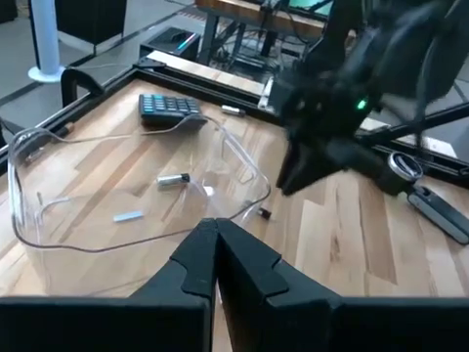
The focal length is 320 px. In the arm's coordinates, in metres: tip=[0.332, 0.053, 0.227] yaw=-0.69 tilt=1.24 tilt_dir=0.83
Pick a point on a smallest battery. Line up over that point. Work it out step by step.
Smallest battery: at (180, 179)
Where the gripper would land: below the image
Error right in the image ≈ 0.008 m
Error up in the image ≈ 0.310 m
Image right, in the arm's axes = (cos(yaw), sin(yaw)) = (cos(-0.69), sin(-0.69)) = (0.771, -0.637)
Image up, in the arm's axes = (-sin(yaw), cos(yaw)) = (0.637, 0.771)
Move = error right × image right + error up × image up = 0.008 × (0.771, -0.637) + 0.310 × (0.637, 0.771) = (0.204, 0.234) m
Target = tip + move = (0.332, 0.053) + (0.204, 0.234) = (0.536, 0.287) m
Distance to move = √(0.204² + 0.234²) = 0.310 m
Lined up to begin with (within 0.02 m)? 0.310 ≥ 0.02, so no
